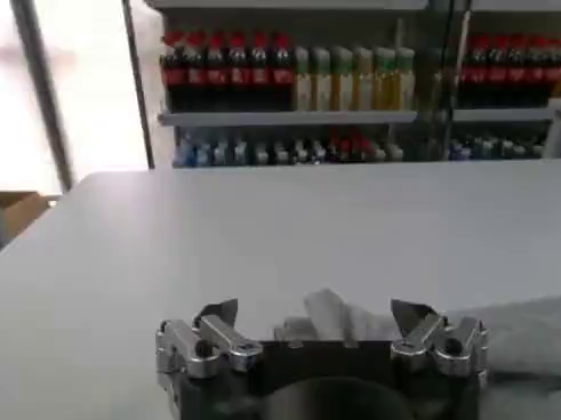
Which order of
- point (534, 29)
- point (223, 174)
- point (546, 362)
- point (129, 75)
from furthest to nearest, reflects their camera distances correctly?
point (129, 75), point (534, 29), point (223, 174), point (546, 362)

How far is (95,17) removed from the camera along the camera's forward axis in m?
1.70

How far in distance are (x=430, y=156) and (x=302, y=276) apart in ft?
3.58

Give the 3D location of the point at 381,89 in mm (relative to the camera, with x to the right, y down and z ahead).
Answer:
(349, -417, 1296)

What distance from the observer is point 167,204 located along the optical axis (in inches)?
18.21

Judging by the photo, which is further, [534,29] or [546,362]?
[534,29]

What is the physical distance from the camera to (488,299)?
29.3 cm

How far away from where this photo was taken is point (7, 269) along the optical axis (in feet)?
1.11

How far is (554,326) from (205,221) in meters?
0.33

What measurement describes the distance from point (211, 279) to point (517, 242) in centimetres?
30.4

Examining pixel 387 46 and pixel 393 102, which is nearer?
pixel 393 102

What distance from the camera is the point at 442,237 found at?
1.260 ft

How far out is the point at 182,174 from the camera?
56.1 cm

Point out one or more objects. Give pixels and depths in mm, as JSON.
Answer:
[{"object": "shirt", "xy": [329, 317], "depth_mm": 244}]

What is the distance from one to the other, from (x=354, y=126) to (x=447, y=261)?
3.991 feet

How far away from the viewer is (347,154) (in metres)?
1.36

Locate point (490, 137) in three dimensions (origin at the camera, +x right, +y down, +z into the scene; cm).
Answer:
(83.1, -28.7, 145.7)

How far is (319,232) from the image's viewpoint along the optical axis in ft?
1.30
